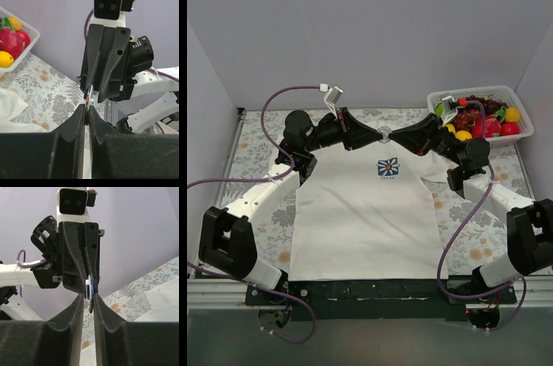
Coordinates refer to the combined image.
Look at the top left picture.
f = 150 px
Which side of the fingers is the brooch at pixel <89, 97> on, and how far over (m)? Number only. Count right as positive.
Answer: 0.003
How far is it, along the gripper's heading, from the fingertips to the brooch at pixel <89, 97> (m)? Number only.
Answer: 0.007
